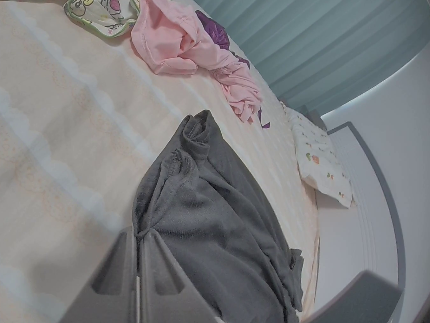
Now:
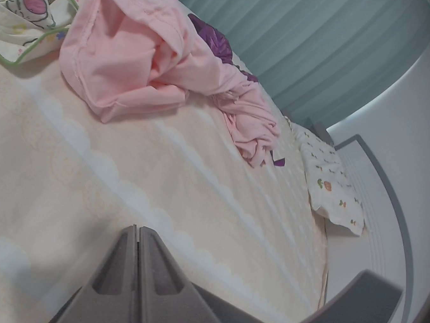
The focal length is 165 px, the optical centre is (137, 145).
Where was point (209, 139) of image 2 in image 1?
[211, 95]
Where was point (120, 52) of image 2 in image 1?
[163, 38]
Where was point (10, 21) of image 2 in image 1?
[100, 12]
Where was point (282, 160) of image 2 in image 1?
[268, 124]
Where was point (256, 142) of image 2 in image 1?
[243, 102]
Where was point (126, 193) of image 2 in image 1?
[171, 107]
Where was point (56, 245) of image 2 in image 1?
[144, 121]
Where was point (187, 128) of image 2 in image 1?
[197, 86]
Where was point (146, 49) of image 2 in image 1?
[177, 37]
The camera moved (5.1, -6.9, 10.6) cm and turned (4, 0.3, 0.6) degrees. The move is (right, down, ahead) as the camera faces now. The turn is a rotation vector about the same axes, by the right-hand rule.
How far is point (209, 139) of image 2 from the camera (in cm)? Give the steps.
In image 1: (211, 95)
Lens distortion: too large to triangulate
Depth ≈ 19.4 cm
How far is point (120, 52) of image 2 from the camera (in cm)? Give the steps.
In image 1: (163, 38)
Lens distortion: too large to triangulate
Depth ≈ 12.2 cm
